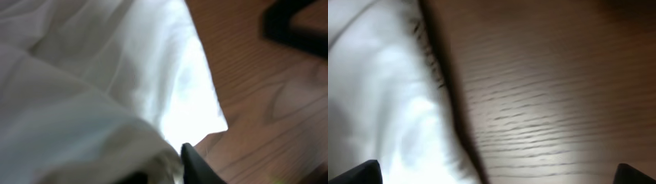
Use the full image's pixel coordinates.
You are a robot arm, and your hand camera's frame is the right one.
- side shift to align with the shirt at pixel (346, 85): Left by 4.3 inches
